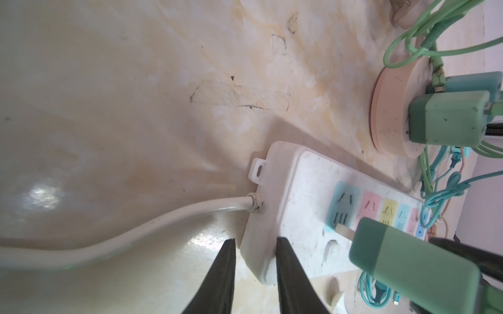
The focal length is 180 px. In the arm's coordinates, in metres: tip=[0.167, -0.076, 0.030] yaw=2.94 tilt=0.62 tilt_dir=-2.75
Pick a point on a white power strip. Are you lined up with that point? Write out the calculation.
White power strip: at (318, 193)
Spot straight below the gripper: (232, 226)
Gap right in the picture: about 0.046 m
Gap up in the picture: about 0.022 m
Picture right, in the arm's axes = (cos(yaw), sin(yaw)) = (cos(2.94), sin(2.94)) = (-0.980, 0.200)
Picture up, in the arm's axes = (-sin(yaw), cos(yaw)) = (-0.200, -0.980)
Move = gap right * picture right + gap up * picture up = 0.046 * (-0.980, 0.200) + 0.022 * (-0.200, -0.980) = (-0.049, -0.012) m
Goal = tip + move = (0.167, -0.076) + (-0.049, -0.012) = (0.118, -0.088) m
Length of the move = sqrt((-0.049)^2 + (-0.012)^2) = 0.050 m
Lined up (within 0.02 m)? 0.050 >= 0.02, so no
